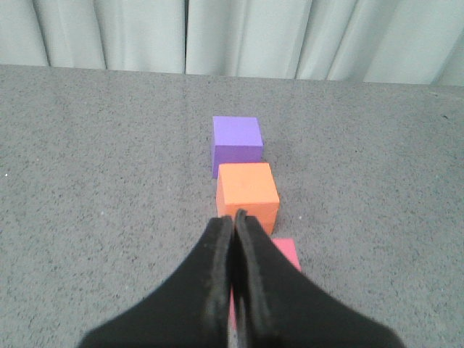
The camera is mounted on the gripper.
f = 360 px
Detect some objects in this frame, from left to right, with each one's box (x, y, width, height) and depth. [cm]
1. purple block: [212, 116, 51, 62], 44.5 cm
2. orange block: [216, 162, 64, 72], 38.5 cm

